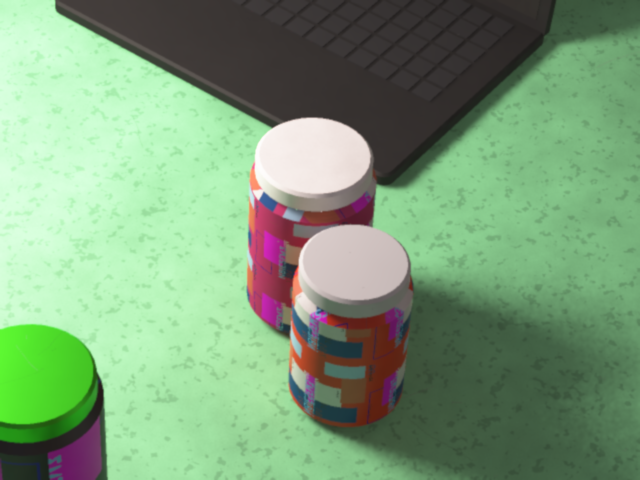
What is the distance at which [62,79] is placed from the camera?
4.947 ft

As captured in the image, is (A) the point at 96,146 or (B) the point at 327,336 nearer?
(B) the point at 327,336

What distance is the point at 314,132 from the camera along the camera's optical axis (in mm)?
1290

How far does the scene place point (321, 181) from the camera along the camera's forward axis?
1.259 meters

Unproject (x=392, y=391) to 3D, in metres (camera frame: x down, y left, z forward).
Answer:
(0.093, -0.044, 1.277)

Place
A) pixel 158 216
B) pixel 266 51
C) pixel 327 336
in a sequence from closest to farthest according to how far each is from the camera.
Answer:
pixel 327 336 → pixel 158 216 → pixel 266 51

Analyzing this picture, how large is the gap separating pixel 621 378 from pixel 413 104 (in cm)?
27.4

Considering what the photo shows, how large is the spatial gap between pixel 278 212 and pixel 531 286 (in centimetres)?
20.7

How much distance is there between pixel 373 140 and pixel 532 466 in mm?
293

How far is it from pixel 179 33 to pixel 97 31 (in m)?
0.062

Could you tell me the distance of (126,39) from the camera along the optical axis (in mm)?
1526

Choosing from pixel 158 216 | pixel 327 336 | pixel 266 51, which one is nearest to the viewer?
pixel 327 336

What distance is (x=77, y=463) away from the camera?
1136 millimetres

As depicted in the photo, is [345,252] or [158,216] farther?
[158,216]

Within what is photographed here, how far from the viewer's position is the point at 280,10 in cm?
155.4

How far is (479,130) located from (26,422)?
501mm

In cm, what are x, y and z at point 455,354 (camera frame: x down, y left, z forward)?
(7.3, -8.7, 133.5)

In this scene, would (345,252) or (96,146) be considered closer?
(345,252)

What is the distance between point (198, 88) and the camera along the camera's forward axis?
1.504 meters

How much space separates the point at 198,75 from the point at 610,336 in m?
0.360

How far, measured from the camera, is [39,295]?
1356mm

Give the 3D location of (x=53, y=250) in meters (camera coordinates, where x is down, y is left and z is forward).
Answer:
(0.007, 0.177, 1.385)

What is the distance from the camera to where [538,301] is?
1372 mm
